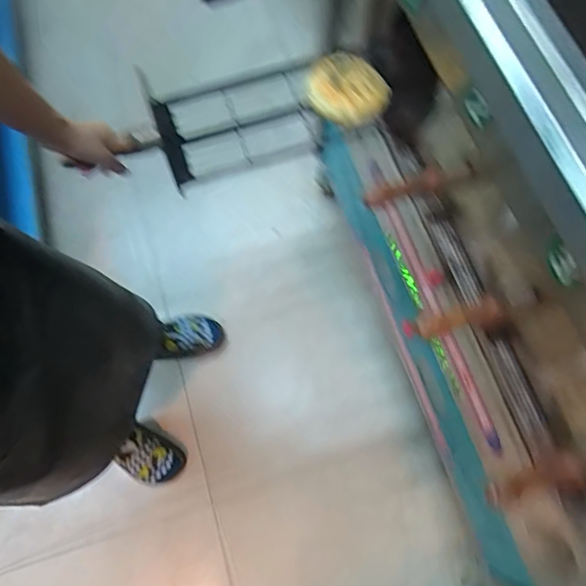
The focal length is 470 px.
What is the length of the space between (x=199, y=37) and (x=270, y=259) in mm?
1022

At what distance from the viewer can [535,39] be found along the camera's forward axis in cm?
46.4

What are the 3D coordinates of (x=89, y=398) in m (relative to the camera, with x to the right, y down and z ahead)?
(-0.326, 0.170, 0.757)

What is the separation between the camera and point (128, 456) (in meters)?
1.151

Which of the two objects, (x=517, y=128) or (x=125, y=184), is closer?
(x=517, y=128)

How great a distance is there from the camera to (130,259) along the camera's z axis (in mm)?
1408

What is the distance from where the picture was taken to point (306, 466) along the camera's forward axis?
1.232 meters

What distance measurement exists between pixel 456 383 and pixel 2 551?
1.143 m

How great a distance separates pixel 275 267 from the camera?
144.1 cm

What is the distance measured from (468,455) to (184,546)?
2.378 ft

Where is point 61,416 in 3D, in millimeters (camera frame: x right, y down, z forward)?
(-341, 183, 695)

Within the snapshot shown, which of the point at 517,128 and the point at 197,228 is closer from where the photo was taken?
the point at 517,128

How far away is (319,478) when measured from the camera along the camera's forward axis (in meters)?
1.218

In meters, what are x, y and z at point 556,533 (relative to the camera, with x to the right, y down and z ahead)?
(0.368, 0.337, 0.659)

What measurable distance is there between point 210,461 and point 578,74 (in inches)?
44.48

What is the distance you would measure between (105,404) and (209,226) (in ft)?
2.614

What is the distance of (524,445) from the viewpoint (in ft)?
2.182

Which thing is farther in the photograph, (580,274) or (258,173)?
(258,173)

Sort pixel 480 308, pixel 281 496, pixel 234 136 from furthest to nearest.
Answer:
pixel 281 496 > pixel 234 136 > pixel 480 308

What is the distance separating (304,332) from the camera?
1372 millimetres

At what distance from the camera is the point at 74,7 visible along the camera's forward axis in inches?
75.38

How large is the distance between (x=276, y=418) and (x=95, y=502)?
50.3 centimetres

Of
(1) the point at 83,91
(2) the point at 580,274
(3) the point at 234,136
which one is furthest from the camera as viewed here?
(1) the point at 83,91
